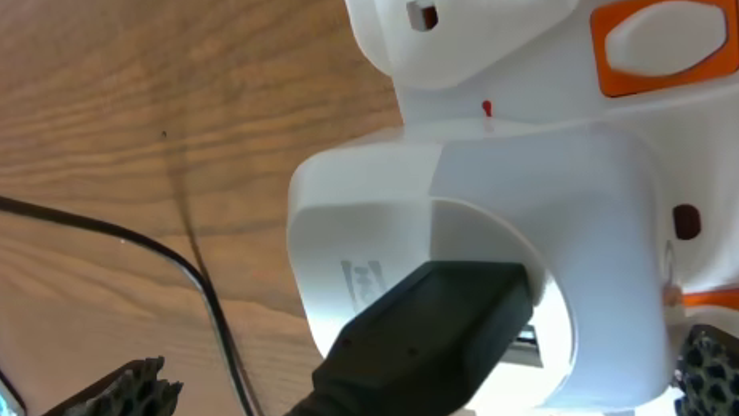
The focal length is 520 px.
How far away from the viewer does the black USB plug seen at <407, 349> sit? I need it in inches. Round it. It's roughly 2 inches from the lens.
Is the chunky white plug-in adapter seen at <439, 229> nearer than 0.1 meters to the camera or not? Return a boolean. true
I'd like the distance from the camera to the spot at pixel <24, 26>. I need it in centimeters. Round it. 24 centimeters from the camera.
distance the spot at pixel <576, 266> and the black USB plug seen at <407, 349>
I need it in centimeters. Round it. Looks like 3 centimeters.
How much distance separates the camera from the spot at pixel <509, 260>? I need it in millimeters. Approximately 69 millimeters.
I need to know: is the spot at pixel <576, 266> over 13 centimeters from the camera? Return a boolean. false
